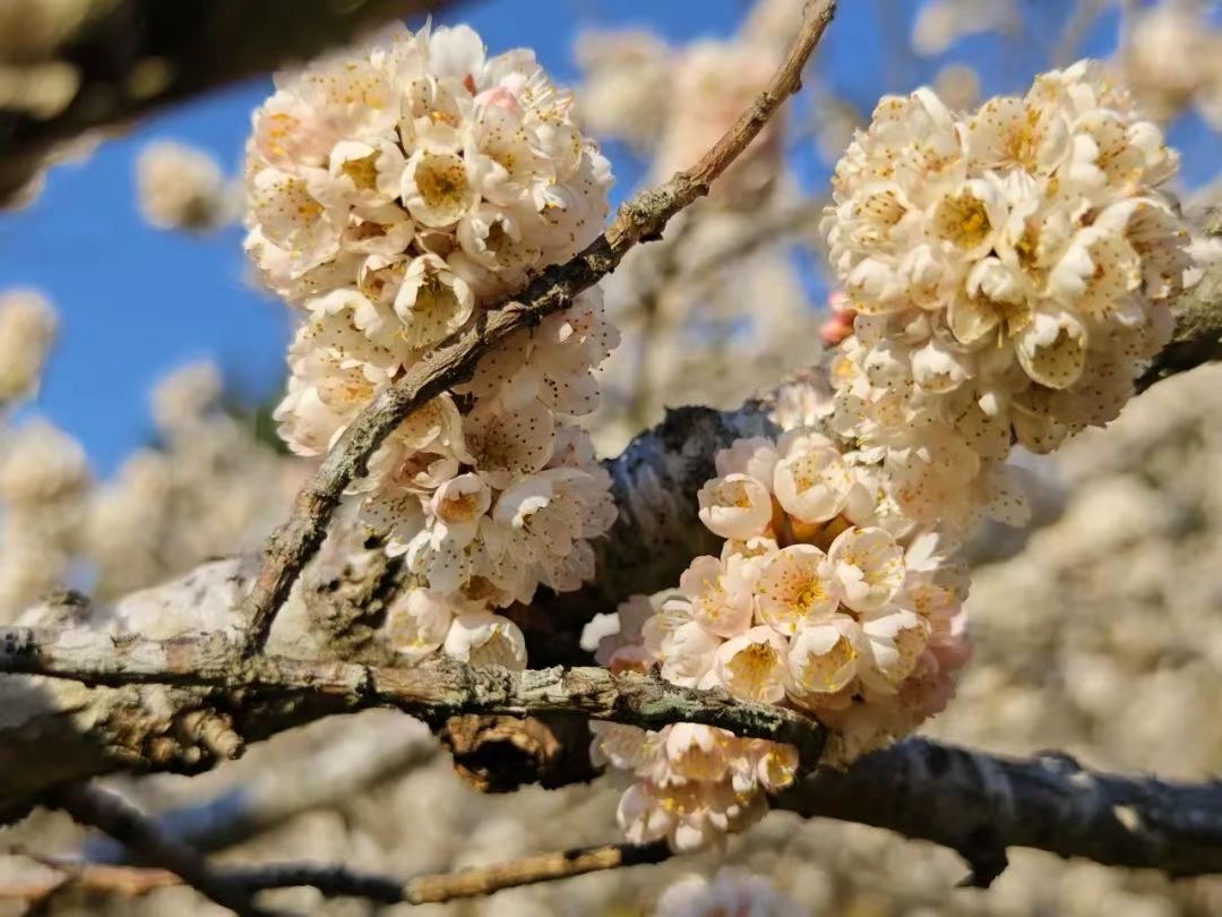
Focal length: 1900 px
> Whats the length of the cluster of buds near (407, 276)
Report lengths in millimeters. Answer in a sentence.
The span of the cluster of buds near (407, 276) along its longest direction is 106 mm.
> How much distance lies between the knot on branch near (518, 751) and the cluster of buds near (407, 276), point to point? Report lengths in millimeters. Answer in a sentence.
The Euclidean distance from the knot on branch near (518, 751) to the cluster of buds near (407, 276) measures 100 mm.
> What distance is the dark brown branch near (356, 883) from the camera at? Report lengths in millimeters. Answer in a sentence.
The z-distance from the camera to the dark brown branch near (356, 883) is 412 mm.
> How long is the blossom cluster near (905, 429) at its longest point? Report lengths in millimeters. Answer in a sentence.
Based on the photo, the length of the blossom cluster near (905, 429) is estimated at 147 mm.
